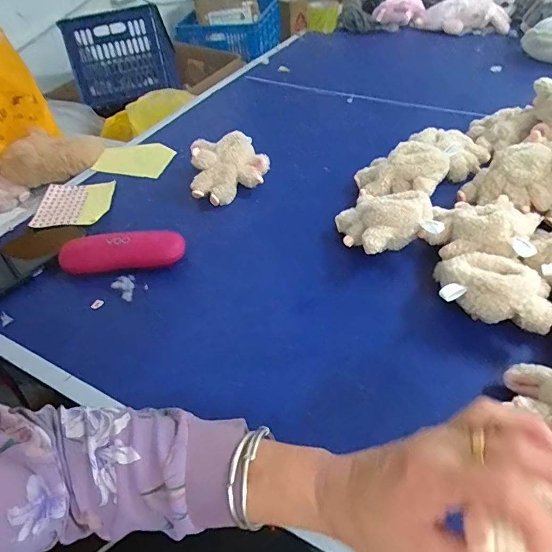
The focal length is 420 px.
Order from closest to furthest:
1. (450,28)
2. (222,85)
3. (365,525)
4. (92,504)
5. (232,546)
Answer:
(365,525), (92,504), (232,546), (222,85), (450,28)

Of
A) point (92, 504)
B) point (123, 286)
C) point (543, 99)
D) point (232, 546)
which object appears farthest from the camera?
point (543, 99)

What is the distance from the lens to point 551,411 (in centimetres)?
32.7

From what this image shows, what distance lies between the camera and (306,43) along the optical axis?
1103 millimetres

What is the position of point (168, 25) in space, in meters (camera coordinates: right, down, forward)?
(-0.553, -1.291, 2.156)

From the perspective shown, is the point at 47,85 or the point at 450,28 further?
the point at 47,85

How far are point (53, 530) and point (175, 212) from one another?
1.330 ft

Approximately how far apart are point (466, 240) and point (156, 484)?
0.392 m

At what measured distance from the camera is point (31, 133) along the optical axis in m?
0.680

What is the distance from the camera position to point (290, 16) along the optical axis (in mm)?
2372

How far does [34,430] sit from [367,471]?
0.231 metres

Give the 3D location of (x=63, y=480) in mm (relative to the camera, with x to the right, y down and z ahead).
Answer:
(-147, 142, 290)

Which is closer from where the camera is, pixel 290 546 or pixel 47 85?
pixel 290 546

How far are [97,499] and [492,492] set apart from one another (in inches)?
10.14

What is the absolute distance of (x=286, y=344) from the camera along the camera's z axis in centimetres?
44.4

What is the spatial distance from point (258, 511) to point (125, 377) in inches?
8.06

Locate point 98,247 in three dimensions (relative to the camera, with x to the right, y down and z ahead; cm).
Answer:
(-21.3, -3.5, 50.3)

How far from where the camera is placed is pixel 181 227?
0.568 metres

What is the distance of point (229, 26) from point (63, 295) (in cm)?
199.2

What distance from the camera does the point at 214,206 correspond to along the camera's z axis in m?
0.613

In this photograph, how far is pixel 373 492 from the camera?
9.54 inches

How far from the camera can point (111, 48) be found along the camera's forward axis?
57.12 inches

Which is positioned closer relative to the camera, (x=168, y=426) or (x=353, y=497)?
(x=353, y=497)
